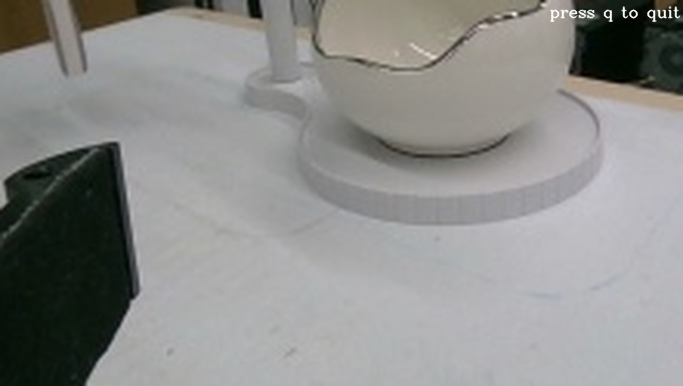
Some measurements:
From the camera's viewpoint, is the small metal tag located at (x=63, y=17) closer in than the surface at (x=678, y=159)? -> no
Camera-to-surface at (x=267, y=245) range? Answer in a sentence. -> The surface at (x=267, y=245) lies at roughly 30.8 centimeters from the camera.
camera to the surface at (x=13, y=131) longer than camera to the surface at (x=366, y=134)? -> yes
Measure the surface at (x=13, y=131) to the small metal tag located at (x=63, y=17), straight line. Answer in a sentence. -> The surface at (x=13, y=131) and the small metal tag located at (x=63, y=17) are 11.2 centimeters apart.
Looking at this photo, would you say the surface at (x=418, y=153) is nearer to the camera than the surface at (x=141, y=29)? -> yes
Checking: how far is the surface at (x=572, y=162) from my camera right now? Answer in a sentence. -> Seen from the camera, the surface at (x=572, y=162) lies at a depth of 31.8 centimeters.
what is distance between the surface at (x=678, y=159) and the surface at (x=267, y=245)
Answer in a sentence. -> The real-world distance between the surface at (x=678, y=159) and the surface at (x=267, y=245) is approximately 21.5 centimeters.
